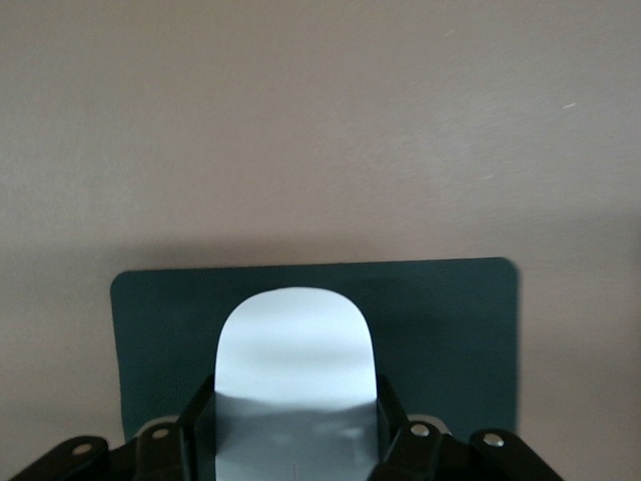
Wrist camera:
Prompt: Estimate the real-world distance between the spot at (283, 444) and the white mouse at pixel (294, 341).
Response: About 3.7 centimeters

Prompt: Is the spot at (48, 269) located more distant from the camera compared to the white mouse at pixel (294, 341)?
Response: Yes

Prompt: Order the spot at (544, 397) and the spot at (157, 428) by distance to the camera: which is closest?
Response: The spot at (157, 428)

Prompt: Tell me if the spot at (195, 247) is farther away than the spot at (283, 444).
Response: Yes

Prompt: What is the distance between the spot at (157, 428) and the spot at (544, 397), measured point to point?
Response: About 18.0 centimeters

Prompt: what is distance of the spot at (607, 311) to the camera
Response: About 18.7 centimeters

